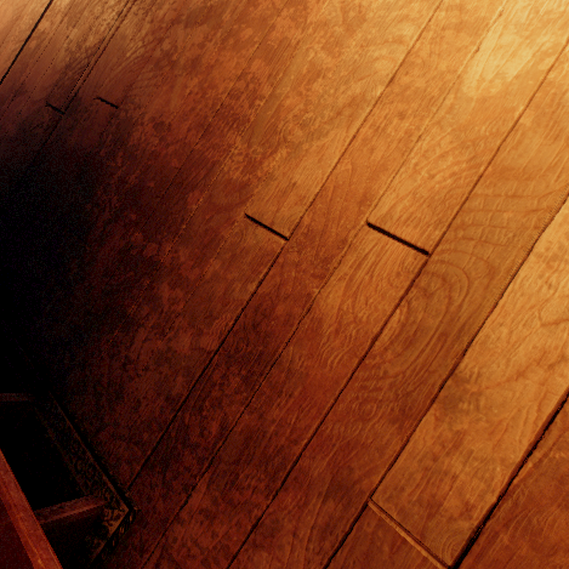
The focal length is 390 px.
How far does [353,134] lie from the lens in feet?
5.13

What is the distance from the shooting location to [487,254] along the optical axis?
129cm

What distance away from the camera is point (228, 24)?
6.56ft

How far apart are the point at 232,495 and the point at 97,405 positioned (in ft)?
2.50

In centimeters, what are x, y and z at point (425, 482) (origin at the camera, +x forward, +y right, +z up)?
(120, 40, -57)

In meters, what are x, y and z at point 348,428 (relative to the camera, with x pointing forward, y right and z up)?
(1.32, 0.20, -0.46)

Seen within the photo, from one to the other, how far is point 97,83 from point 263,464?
2432 mm

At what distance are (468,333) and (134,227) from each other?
154 centimetres

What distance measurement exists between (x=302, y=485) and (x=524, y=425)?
2.23 feet

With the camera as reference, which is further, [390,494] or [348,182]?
[348,182]

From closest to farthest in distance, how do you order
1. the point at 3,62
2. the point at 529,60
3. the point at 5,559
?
the point at 5,559
the point at 529,60
the point at 3,62

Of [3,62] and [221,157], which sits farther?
[3,62]

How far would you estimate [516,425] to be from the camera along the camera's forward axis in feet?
3.77

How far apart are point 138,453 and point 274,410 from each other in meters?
0.63

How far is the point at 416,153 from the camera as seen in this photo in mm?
1447

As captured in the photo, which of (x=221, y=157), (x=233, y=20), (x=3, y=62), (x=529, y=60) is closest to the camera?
(x=529, y=60)

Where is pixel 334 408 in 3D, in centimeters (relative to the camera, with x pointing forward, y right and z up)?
(135, 16, -41)

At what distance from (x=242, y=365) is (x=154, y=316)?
50 cm

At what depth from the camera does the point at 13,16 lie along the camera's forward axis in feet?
10.1

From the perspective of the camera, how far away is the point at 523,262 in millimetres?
1229

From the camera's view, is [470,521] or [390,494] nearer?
[470,521]

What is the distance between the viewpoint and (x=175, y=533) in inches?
57.0

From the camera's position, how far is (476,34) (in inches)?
57.9
